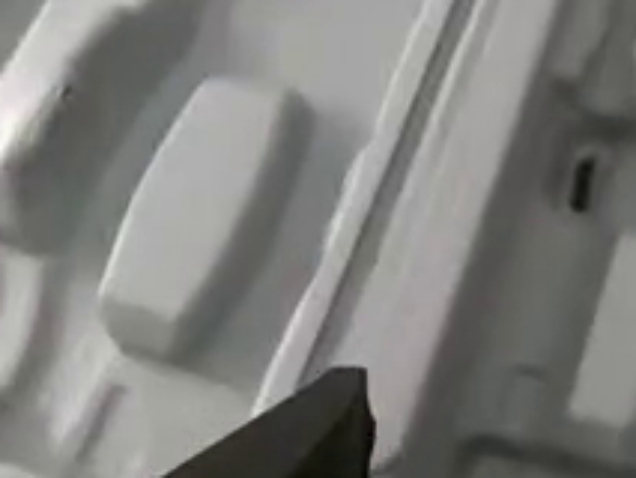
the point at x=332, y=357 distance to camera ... 5.7 in.
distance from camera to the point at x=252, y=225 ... 6.6 in.
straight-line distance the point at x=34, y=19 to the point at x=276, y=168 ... 2.9 in.
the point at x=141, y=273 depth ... 6.6 in.
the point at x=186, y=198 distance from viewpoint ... 6.8 in.
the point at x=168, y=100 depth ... 7.7 in.
